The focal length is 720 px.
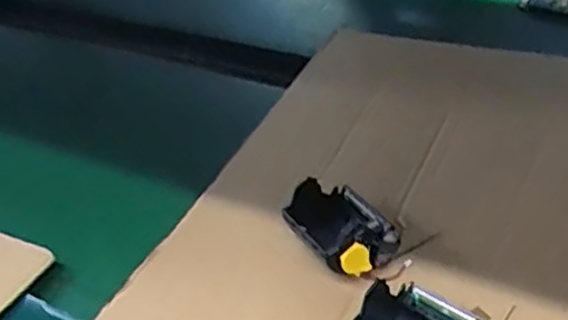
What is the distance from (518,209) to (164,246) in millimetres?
250

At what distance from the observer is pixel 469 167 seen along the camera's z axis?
1.736 ft

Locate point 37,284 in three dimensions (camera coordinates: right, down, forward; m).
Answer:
(-0.172, 0.087, 0.513)

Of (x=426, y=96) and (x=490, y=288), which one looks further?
(x=426, y=96)

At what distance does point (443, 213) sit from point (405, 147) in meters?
0.077

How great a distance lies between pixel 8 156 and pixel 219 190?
43.8cm

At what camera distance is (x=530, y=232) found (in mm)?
474

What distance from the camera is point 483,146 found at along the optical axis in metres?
0.537

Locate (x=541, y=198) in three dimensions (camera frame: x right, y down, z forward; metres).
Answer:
(0.180, 0.027, 0.490)

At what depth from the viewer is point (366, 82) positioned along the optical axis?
62.3 centimetres

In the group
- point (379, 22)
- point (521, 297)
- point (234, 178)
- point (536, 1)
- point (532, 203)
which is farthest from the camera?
point (379, 22)

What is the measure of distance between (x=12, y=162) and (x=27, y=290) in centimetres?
41.2

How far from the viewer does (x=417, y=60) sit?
619 millimetres

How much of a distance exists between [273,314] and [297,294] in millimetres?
21

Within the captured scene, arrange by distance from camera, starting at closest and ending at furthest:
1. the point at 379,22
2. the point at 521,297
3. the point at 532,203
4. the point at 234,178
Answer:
the point at 521,297
the point at 532,203
the point at 234,178
the point at 379,22

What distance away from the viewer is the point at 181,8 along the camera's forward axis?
0.844m

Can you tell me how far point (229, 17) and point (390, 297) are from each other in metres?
0.499

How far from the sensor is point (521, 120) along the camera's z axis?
540 mm

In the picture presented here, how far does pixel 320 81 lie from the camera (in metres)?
0.639

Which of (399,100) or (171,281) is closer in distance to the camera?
(171,281)

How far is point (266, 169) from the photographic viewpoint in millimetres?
551

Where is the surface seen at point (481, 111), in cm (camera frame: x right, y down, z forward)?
(15.7, -3.9, 56.0)
